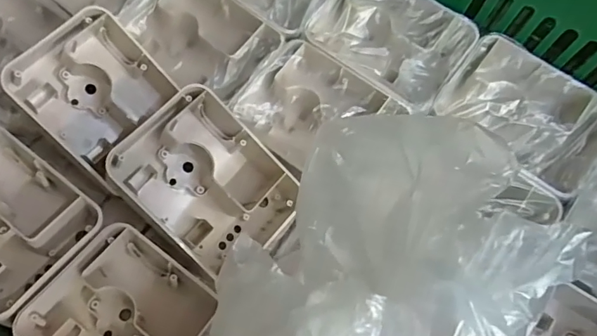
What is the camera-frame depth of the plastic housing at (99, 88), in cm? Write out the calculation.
Edge pixels: (0, 75), (115, 192)
Actual size across the line of sight ≈ 14.1 cm
Size in the image = √((115 - 0)² + (192 - 75)²) = 164 px
Focal length ≈ 470 px
Depth = focal length × actual size / size in the image = 470 × 14.1 / 164 = 40.4 cm
